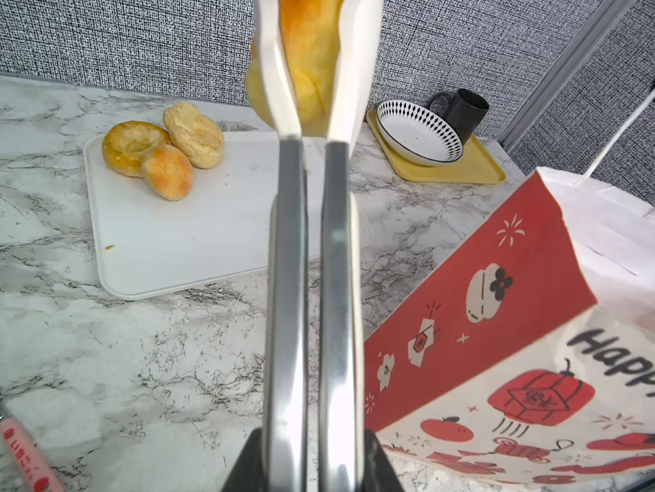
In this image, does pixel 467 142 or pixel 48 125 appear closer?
pixel 48 125

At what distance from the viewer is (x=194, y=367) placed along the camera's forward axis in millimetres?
332

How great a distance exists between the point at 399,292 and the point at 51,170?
19.53 inches

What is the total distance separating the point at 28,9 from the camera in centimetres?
46.9

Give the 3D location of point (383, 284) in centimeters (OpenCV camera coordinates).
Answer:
(8.0, 5.4, 48.2)

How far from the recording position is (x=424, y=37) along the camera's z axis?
2.300ft

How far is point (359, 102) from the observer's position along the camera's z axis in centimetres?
9.4

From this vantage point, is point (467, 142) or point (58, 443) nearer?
point (58, 443)

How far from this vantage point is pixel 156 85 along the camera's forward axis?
585 mm

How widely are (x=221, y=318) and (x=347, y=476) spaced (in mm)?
336

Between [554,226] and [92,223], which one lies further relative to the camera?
[92,223]

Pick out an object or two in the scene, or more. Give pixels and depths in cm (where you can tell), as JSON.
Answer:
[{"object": "long yellow loaf", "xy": [309, 33]}, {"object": "bagel", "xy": [135, 146], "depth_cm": 43.7}]

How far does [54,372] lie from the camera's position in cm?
28.8

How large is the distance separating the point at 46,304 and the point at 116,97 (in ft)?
1.199

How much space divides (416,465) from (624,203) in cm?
29.0

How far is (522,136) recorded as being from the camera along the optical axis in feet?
3.058

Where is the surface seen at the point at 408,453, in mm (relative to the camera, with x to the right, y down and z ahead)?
(79, 194, 327)

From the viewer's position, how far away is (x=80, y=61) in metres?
0.526
